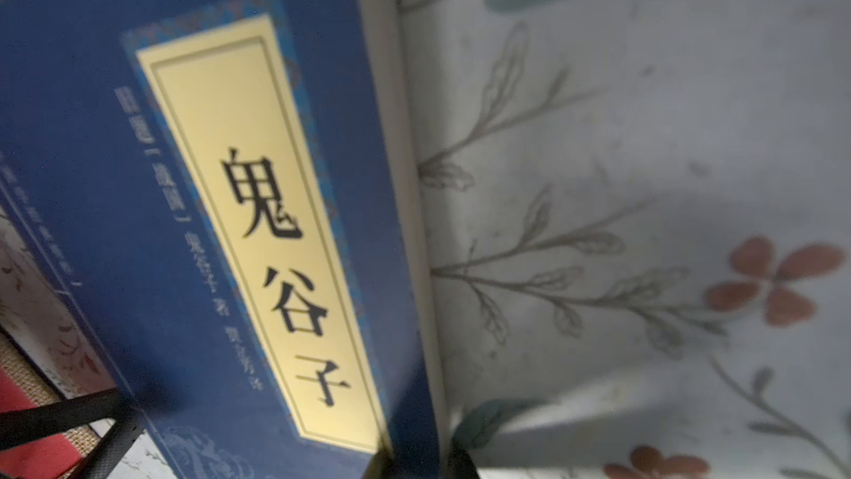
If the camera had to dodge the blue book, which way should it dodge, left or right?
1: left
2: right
2
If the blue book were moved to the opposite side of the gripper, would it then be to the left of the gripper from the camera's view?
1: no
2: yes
1
